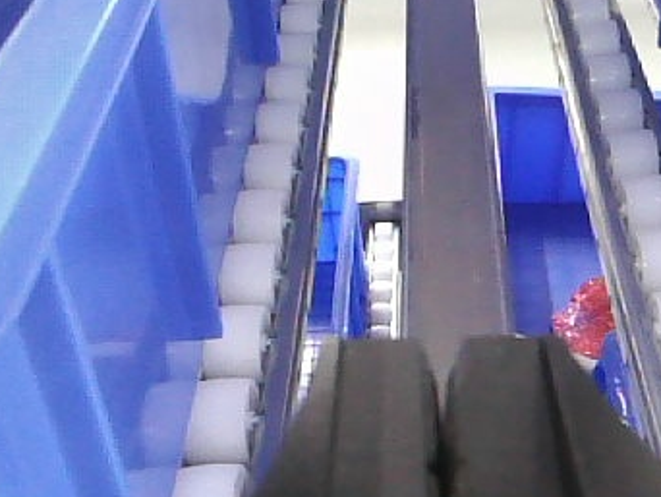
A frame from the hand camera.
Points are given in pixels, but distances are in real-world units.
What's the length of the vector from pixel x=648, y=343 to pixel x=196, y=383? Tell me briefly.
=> 17.1 centimetres or so.
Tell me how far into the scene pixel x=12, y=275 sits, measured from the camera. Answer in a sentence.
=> The camera is 15.7 centimetres from pixel x=12, y=275.
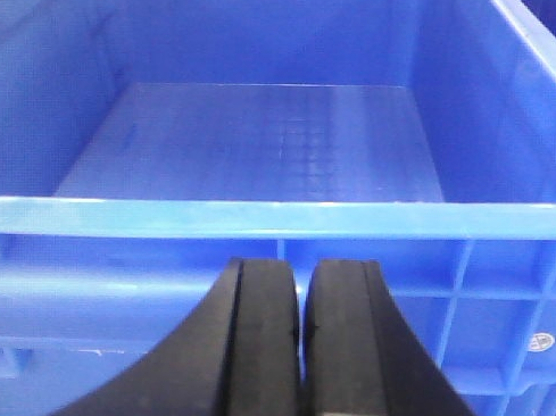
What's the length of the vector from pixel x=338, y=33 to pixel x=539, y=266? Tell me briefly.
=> 40.1 centimetres or so.
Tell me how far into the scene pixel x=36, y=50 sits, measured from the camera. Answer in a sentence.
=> The camera is 39.0 centimetres from pixel x=36, y=50.
